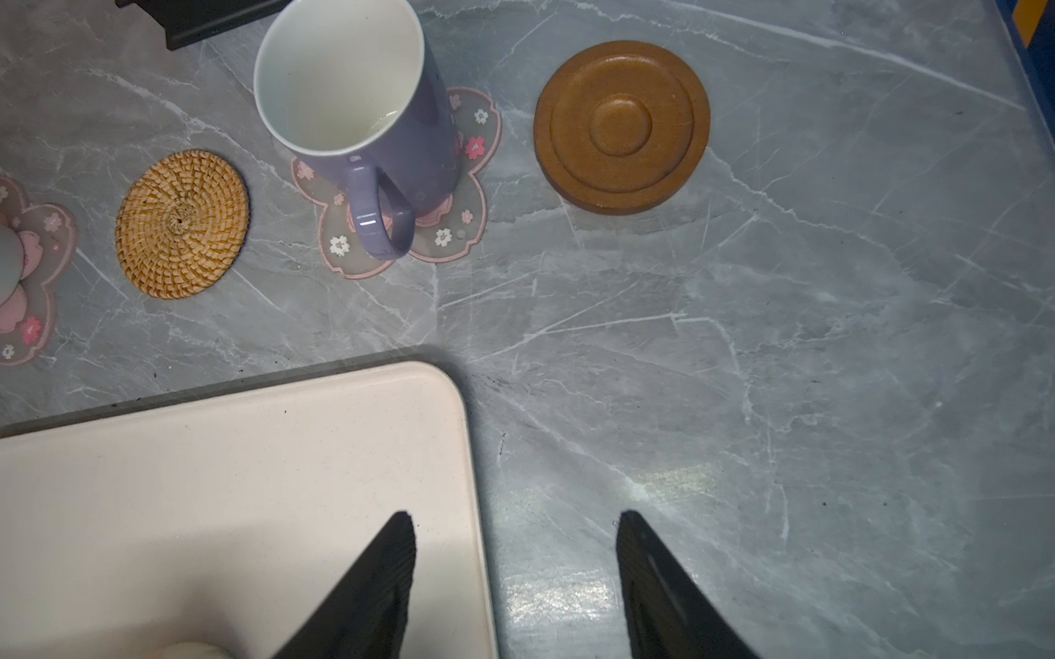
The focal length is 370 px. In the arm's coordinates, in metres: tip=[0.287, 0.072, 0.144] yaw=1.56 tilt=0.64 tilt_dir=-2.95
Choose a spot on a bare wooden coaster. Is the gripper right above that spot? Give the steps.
Bare wooden coaster: pixel (622, 125)
Going straight down, the gripper lands at: (543, 443)
Offset right in the picture ≈ 0.055 m
Offset up in the picture ≈ 0.189 m
Picture right, in the arm's axes = (cos(yaw), sin(yaw)) = (cos(1.56), sin(1.56)) = (0.011, 1.000)
Picture up, in the arm's axes = (-sin(yaw), cos(yaw)) = (-1.000, 0.011)
Move = offset right · picture right + offset up · picture up = 0.055 · (0.011, 1.000) + 0.189 · (-1.000, 0.011) = (-0.188, 0.057) m
Goal = tip + move = (0.287, 0.072) + (-0.188, 0.057) = (0.099, 0.129) m
Length of the move = √((-0.188)² + 0.057²) = 0.196 m
Lined up (within 0.02 m)? 0.196 ≥ 0.02, so no
